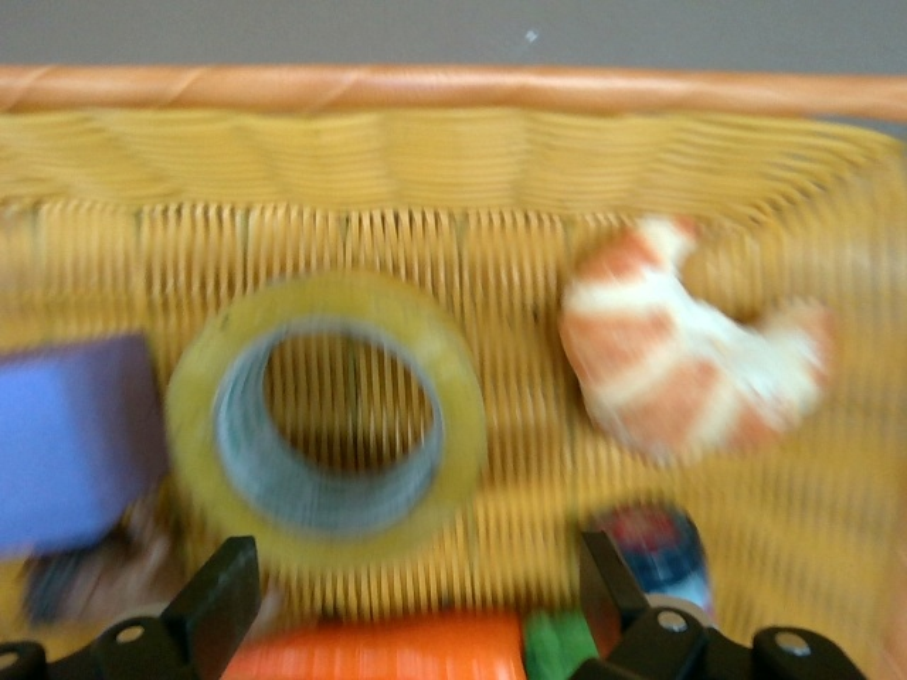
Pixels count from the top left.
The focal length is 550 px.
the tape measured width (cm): 10.6
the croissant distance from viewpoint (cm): 19.0
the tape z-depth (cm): 20.4
